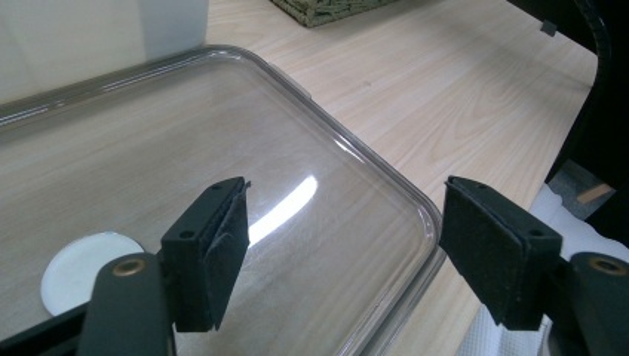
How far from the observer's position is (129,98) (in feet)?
0.607

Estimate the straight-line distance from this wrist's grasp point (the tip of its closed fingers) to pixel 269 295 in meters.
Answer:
0.061

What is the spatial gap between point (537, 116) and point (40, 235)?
378mm

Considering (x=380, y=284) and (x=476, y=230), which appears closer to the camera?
(x=476, y=230)

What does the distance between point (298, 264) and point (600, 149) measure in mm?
1456

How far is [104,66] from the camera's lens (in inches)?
7.13

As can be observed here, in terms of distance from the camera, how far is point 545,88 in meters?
0.344

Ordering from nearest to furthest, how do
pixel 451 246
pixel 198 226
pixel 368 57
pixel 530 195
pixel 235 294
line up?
pixel 198 226, pixel 451 246, pixel 235 294, pixel 530 195, pixel 368 57

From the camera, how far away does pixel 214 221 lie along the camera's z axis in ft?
0.248

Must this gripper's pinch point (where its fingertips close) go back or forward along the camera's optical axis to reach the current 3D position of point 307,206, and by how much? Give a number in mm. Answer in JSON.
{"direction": "forward", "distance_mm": 62}

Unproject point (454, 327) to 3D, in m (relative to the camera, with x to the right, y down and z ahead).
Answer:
(0.068, 0.073, 0.157)

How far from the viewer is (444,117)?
261 millimetres

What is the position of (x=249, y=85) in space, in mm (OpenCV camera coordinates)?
(-44, -63, 220)

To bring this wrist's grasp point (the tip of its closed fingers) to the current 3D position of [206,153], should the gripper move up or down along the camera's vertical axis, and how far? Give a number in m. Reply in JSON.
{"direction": "up", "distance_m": 0.021}

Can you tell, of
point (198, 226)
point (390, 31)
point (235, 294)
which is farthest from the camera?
point (390, 31)

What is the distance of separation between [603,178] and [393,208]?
1461 mm

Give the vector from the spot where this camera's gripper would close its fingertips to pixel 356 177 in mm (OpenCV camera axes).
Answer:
(16, -8, 84)

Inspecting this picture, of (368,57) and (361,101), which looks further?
(368,57)

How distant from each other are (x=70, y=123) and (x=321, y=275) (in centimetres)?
15.0

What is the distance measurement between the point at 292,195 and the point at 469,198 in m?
0.106

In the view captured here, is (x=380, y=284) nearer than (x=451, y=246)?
No

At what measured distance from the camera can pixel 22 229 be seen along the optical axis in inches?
5.18

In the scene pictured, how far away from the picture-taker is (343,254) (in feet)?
0.539

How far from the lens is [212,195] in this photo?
0.088 metres

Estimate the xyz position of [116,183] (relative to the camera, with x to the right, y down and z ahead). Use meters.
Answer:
(-0.095, 0.002, 0.154)

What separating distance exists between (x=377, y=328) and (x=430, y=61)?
25.9 centimetres

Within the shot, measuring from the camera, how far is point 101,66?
18.0 cm
